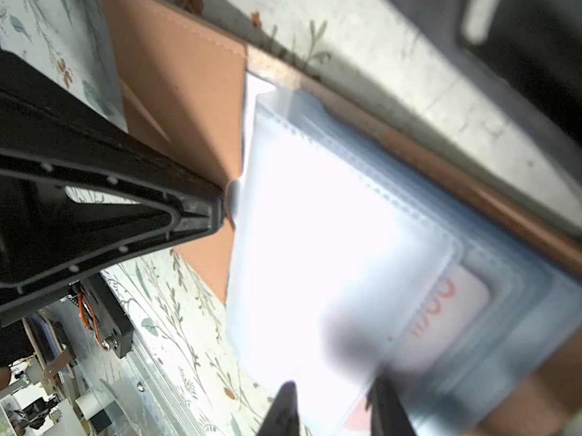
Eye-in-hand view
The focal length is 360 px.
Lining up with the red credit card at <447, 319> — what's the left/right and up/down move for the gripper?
23 millimetres to the right, 32 millimetres up.

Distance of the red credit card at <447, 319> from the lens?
Roughly 77 millimetres.

